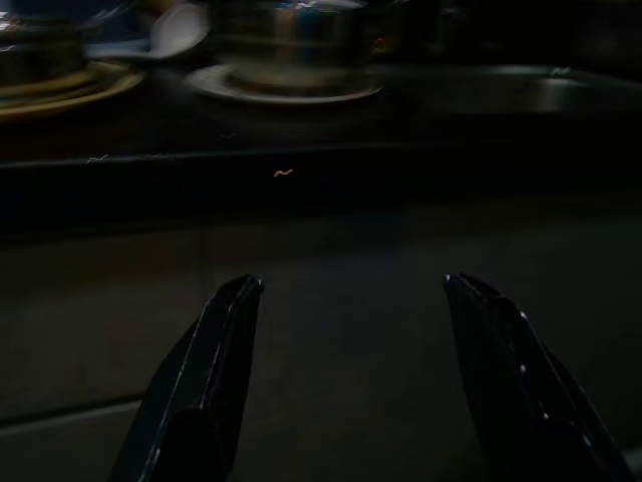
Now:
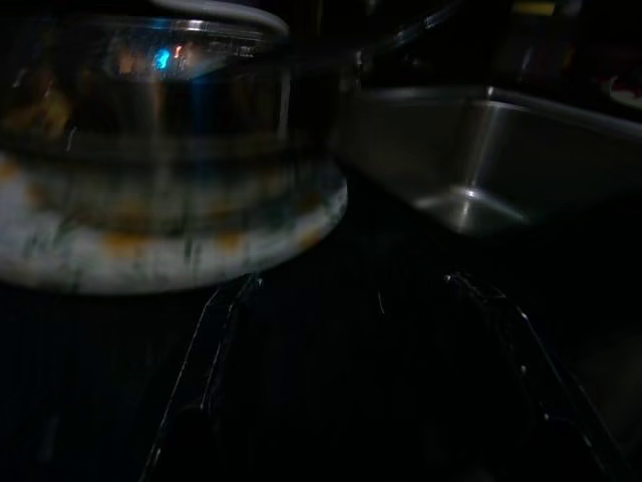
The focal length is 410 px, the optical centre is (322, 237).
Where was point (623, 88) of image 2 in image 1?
out of view
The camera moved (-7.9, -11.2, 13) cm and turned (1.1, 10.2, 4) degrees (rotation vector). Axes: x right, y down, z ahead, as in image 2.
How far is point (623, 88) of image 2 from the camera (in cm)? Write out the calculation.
In image 1: out of view, so can't triangulate
Depth ≈ 71.0 cm
